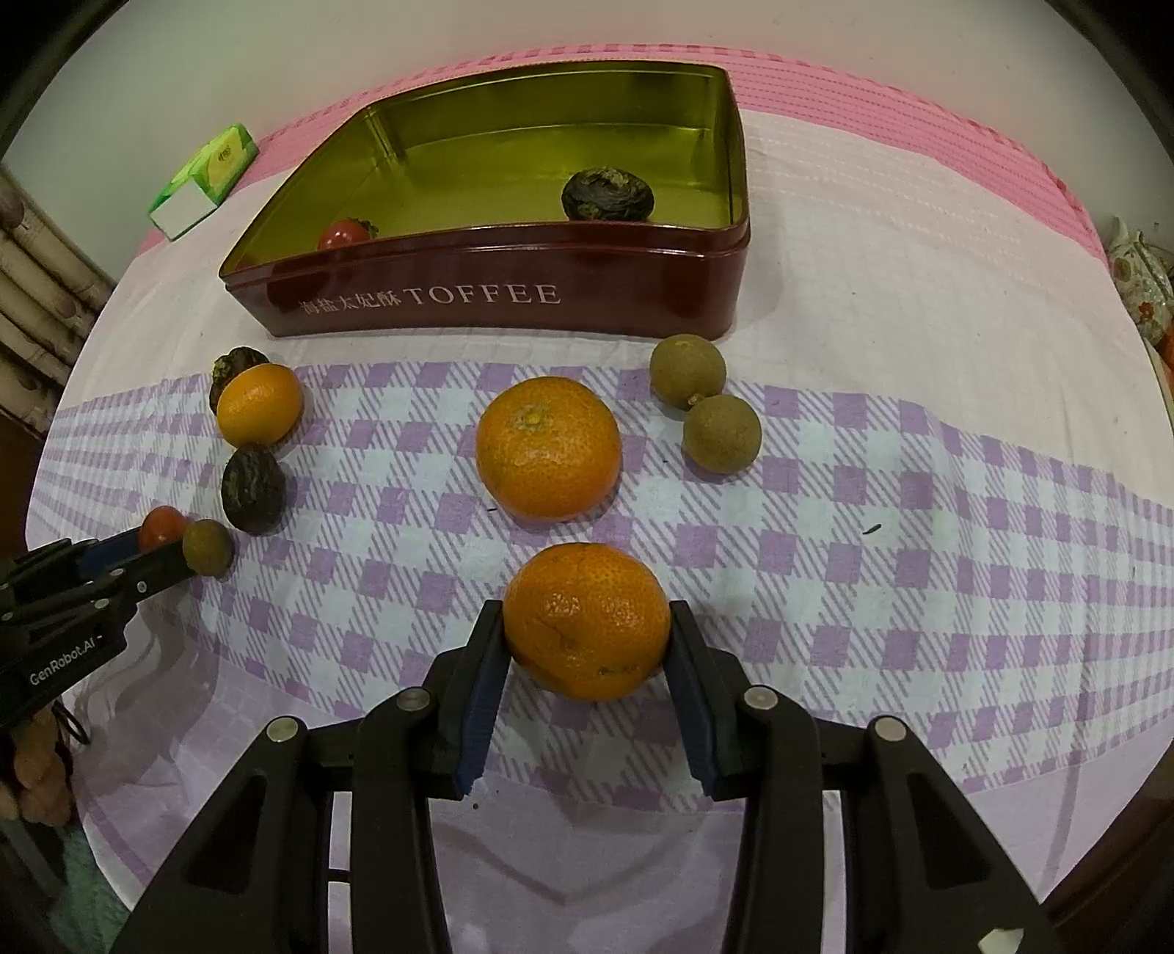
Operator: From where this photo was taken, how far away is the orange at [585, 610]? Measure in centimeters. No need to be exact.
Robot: 10 centimeters
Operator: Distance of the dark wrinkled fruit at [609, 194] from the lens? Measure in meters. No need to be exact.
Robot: 0.15 meters
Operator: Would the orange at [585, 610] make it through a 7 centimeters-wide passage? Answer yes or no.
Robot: yes
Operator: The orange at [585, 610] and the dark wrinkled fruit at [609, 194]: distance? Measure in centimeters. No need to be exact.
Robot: 16 centimeters
